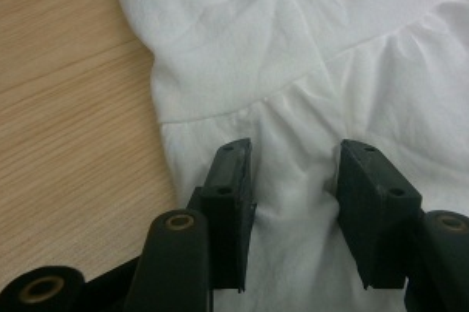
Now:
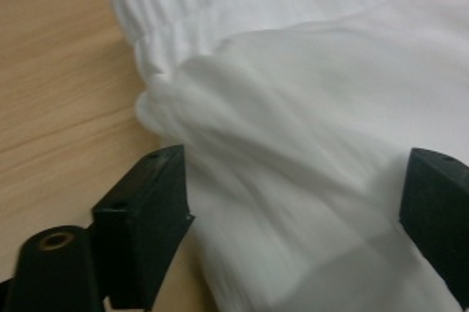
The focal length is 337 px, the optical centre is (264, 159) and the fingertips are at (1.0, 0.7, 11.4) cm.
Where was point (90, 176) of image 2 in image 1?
[79, 111]
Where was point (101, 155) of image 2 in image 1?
[89, 92]
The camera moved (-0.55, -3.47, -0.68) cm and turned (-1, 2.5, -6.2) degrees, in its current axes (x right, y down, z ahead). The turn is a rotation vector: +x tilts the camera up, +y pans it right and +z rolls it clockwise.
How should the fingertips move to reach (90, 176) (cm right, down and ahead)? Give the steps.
Match in image 1: (79, 111)
Lens distortion: small
Corrected for the turn = (79, 111) rotated by (1, -2.5, 6.2) degrees = (66, 83)
Disparity in y = 83 - 176 = -93 px
Pixels from centre = 83 - 159 = -76 px
Depth = (focal length * move down - pixels from centre * move ahead) / disparity = (337 * (-3.47) - (-76) * (-0.68)) / (-93) = (-1169.39 - 51.68) / (-93) = -1221.07 / (-93) = 13.1 cm
Right of the camera = (x - centre x) * depth / focal length = (90 - 264) * 13.1 / 337 = -6.8 cm
Down from the camera = (y - centre y) * depth / focal length = (176 - 159) * 13.1 / 337 = 0.7 cm
From the fingertips = (right, down, depth) - fingertips = (-6.8, 0.7, 13.1) - (1.0, 0.7, 11.4) = (-7.8, 0.0, 1.7) cm
Would the fingertips close on that exact spot? no
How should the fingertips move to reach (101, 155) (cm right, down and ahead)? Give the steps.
Match in image 1: (89, 92)
Lens distortion: small
Corrected for the turn = (89, 92) rotated by (1, -2.5, 6.2) degrees = (78, 64)
Disparity in y = 64 - 155 = -91 px
Pixels from centre = 64 - 159 = -95 px
Depth = (focal length * move down - pixels from centre * move ahead) / disparity = (337 * (-3.47) - (-95) * (-0.68)) / (-91) = (-1169.39 - 64.6) / (-91) = -1233.99 / (-91) = 13.6 cm
Right of the camera = (x - centre x) * depth / focal length = (101 - 264) * 13.6 / 337 = -6.6 cm
Down from the camera = (y - centre y) * depth / focal length = (155 - 159) * 13.6 / 337 = -0.2 cm
From the fingertips = (right, down, depth) - fingertips = (-6.6, -0.2, 13.6) - (1.0, 0.7, 11.4) = (-7.6, -0.9, 2.2) cm
Would the fingertips close on that exact spot? no
